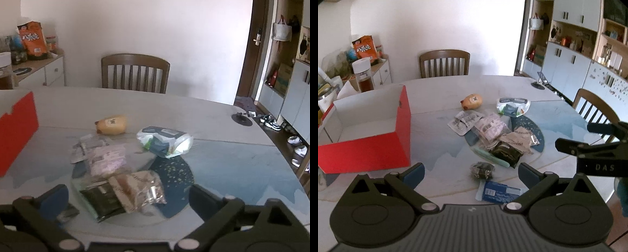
**Question:** Estimate the camera's range to the black flat packet located at (105,198). Report lengths in cm.
**Answer:** Around 29.0 cm

**Question:** Estimate the camera's range to the crumpled silver-brown wrapper located at (140,187). Report lengths in cm.
**Answer:** Around 30.9 cm

**Question:** Estimate the camera's range to the spot at (126,26). Report lengths in cm.
**Answer:** Around 119.9 cm

**Question:** Estimate the camera's range to the spot at (138,105). Report lengths in cm.
**Answer:** Around 66.2 cm

**Question:** Estimate the camera's range to the spot at (200,27). Report lengths in cm.
**Answer:** Around 121.8 cm

**Question:** Estimate the camera's range to the spot at (13,19). Report lengths in cm.
**Answer:** Around 98.6 cm

**Question:** Estimate the camera's range to the spot at (161,49). Report lengths in cm.
**Answer:** Around 128.9 cm

